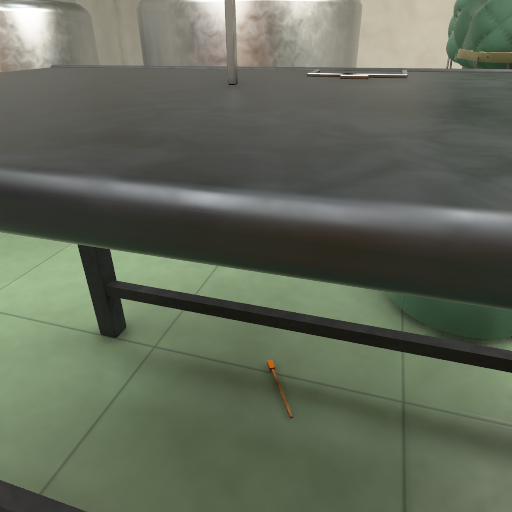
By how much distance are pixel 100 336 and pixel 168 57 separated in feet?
4.30

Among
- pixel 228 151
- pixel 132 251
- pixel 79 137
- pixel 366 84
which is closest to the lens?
pixel 132 251

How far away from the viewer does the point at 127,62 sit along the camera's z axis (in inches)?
281.26

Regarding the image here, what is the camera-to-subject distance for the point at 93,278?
1.27 meters

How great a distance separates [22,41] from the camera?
216.3 cm

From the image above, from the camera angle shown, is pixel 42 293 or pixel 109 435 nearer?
pixel 109 435

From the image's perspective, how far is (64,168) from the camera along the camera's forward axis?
24.6cm

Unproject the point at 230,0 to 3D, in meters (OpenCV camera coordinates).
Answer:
(-0.037, -0.373, 0.582)

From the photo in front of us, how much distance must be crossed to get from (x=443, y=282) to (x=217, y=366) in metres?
1.15

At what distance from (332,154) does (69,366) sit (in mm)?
1268

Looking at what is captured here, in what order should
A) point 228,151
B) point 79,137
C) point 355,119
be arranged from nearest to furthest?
point 228,151
point 79,137
point 355,119

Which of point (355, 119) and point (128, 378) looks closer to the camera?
point (355, 119)

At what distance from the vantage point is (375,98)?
1.616ft

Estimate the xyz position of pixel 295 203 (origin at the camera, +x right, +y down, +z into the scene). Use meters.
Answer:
(0.020, -0.026, 0.200)

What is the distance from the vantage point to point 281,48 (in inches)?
68.84

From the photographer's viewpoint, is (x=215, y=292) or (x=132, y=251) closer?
(x=132, y=251)

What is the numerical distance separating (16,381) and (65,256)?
2.656ft

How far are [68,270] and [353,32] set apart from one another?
1.77 metres

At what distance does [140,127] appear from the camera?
0.35 metres

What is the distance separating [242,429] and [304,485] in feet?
0.70

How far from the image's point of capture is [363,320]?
1460 millimetres

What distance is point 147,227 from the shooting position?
0.22 meters

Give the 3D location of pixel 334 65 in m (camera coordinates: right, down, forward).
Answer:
(0.376, -0.913, 1.909)
